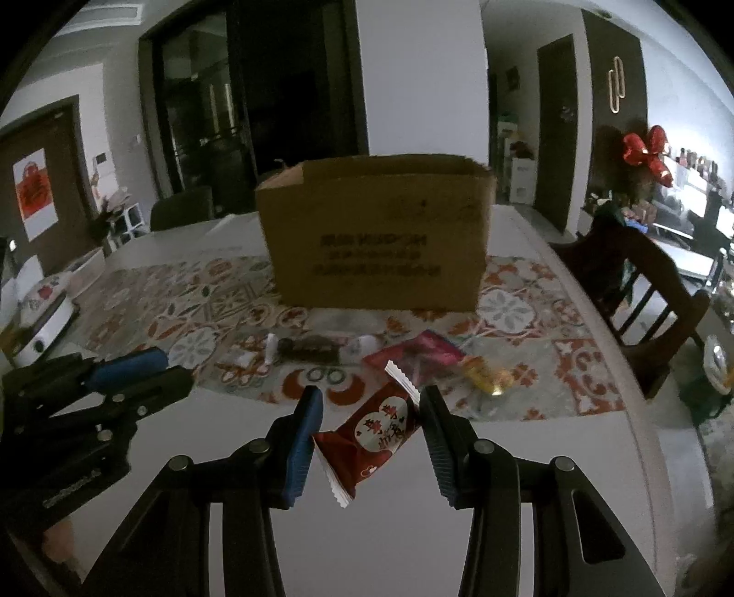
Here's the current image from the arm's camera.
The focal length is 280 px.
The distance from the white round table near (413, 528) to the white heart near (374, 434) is 4.0 inches.
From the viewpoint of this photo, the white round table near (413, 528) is 5.6 inches away.
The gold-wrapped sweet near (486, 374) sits 8.5 inches from the camera.
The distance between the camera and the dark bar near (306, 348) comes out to 10.2 inches.
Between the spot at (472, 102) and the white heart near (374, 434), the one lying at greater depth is the spot at (472, 102).
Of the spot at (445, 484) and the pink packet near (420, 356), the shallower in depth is the spot at (445, 484).
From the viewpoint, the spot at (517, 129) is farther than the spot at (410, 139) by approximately 68.0 inches.
